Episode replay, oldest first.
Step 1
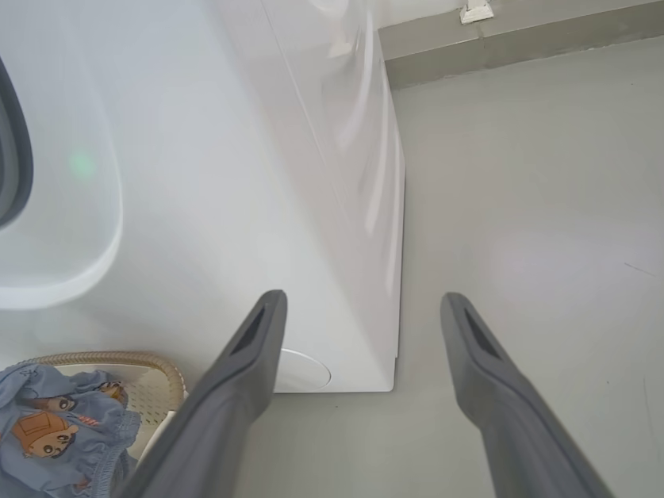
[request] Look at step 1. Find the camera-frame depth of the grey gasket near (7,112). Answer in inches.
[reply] 8.7in.
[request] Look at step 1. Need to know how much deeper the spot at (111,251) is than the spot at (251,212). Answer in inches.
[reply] 2.1in.
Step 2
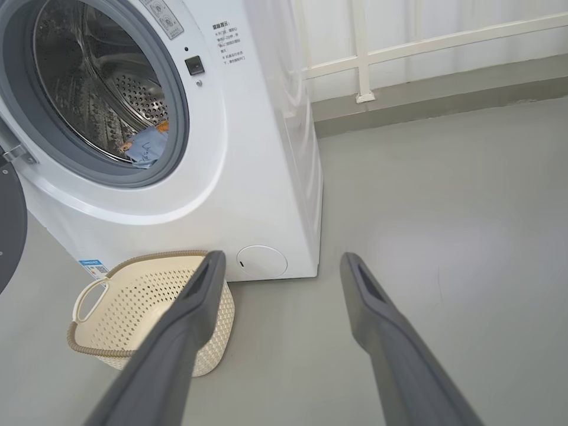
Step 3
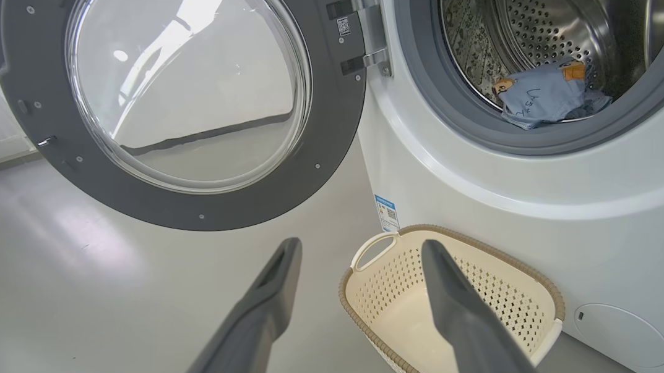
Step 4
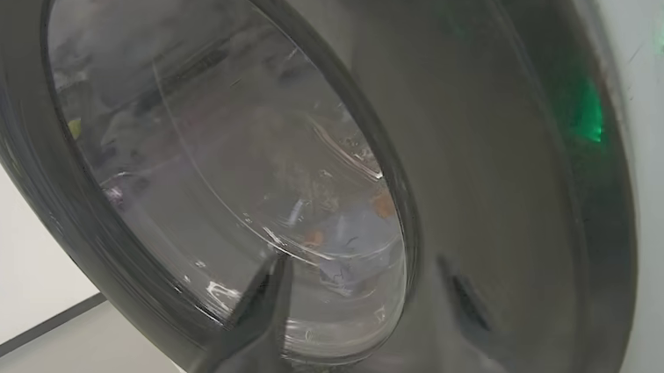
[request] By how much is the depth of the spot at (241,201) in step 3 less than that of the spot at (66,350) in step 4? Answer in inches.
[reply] 28.1in.
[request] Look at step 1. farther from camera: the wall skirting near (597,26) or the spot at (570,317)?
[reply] The wall skirting near (597,26).
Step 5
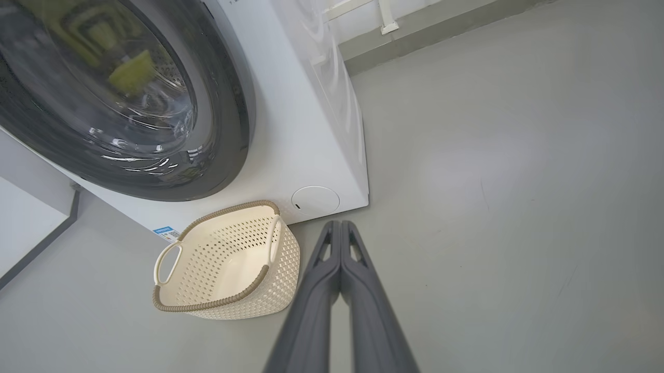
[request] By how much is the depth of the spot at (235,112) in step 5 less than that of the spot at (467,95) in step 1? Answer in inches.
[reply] 17.1in.
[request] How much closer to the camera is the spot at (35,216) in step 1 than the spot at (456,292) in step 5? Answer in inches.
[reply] 3.7in.
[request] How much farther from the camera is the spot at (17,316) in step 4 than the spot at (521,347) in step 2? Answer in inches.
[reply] 35.7in.
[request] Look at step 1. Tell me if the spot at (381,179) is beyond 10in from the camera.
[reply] Yes.
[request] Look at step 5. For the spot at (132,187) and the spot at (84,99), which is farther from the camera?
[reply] The spot at (132,187).
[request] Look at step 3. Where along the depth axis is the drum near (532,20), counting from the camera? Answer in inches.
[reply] 20.0in.
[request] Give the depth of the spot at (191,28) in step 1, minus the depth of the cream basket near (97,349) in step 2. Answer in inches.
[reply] -11.3in.
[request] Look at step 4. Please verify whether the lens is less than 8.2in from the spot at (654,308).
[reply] Yes.
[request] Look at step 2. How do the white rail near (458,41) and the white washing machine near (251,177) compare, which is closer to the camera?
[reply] The white washing machine.
